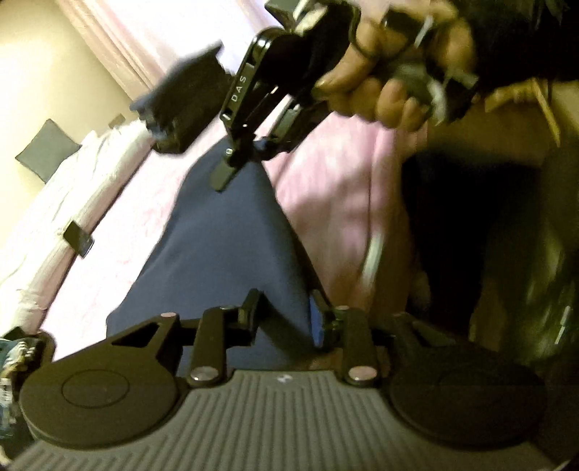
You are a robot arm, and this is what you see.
### Which one is closer up, the point at (205,324) or the point at (248,32)?
the point at (205,324)

### which of the point at (391,325) and the point at (215,28) does the camera see from farther away
the point at (215,28)

### 2000 mm: is the point at (250,12) farther than that from the camera? (Y/N)
N

### camera to the point at (110,58) distance pls
Report lengths in mm.
1405 mm

### depth from camera for the point at (200,11)
Report lengths in mm.
1063 mm

### Estimate how far the point at (215,28) lies from the point at (248,32) in the physical scene. Report lengths in mm.
235 mm

